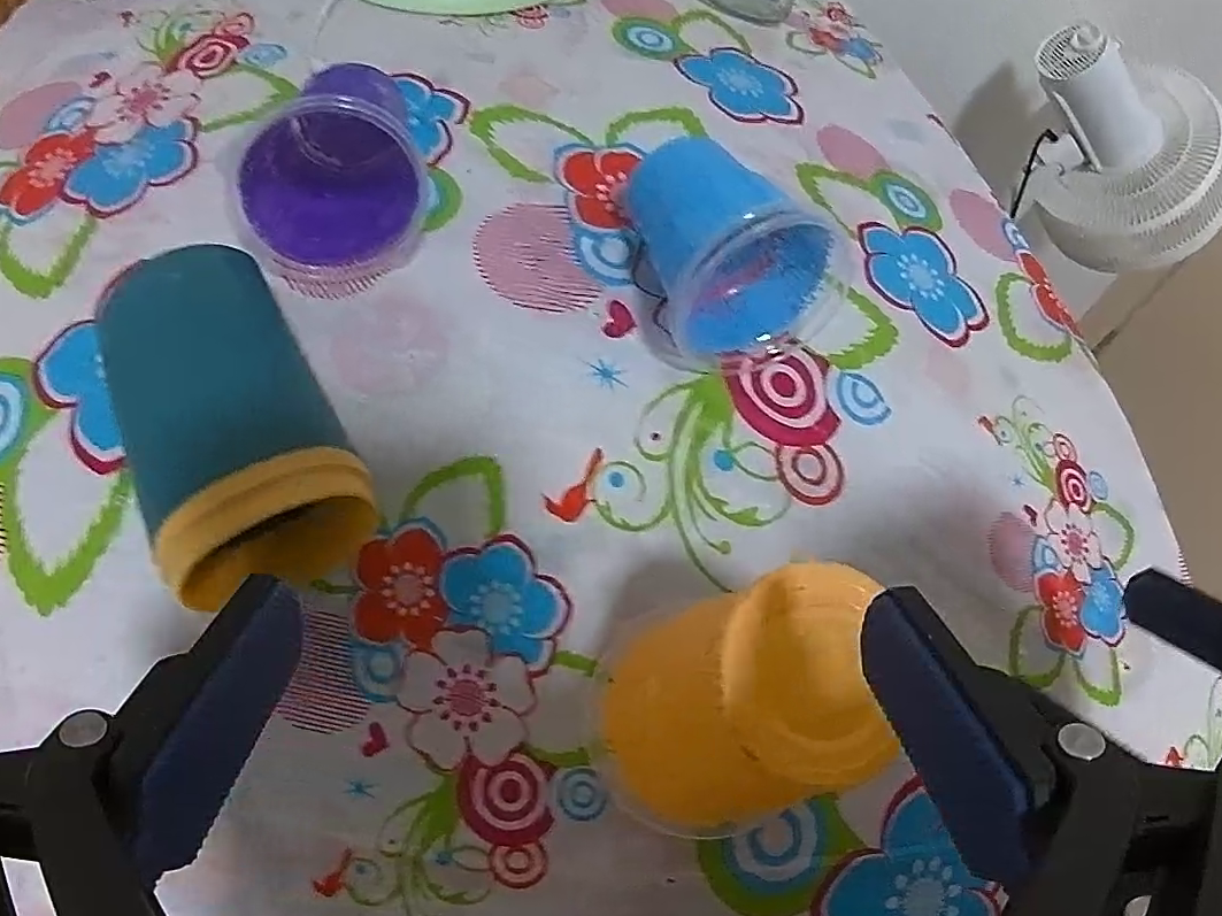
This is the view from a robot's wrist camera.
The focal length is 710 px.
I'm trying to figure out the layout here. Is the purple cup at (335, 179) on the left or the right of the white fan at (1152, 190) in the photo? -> left
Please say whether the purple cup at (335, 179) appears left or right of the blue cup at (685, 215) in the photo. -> left
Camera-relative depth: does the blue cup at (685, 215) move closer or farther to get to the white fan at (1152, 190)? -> farther
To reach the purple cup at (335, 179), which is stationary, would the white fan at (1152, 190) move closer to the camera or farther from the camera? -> closer
